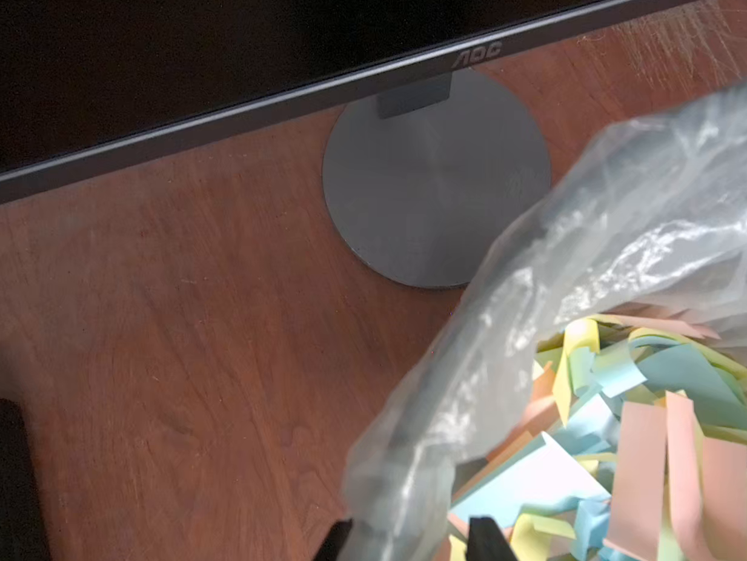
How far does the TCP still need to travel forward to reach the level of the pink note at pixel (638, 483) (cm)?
Approximately 6 cm.

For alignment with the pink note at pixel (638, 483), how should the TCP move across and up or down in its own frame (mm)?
You'd move 92 mm right and 55 mm down.

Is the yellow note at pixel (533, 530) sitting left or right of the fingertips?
That's right.

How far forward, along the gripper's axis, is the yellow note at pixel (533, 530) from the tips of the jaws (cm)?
I'd say 6 cm.

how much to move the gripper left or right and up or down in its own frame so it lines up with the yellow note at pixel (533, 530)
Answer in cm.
Move 5 cm right and 8 cm down.

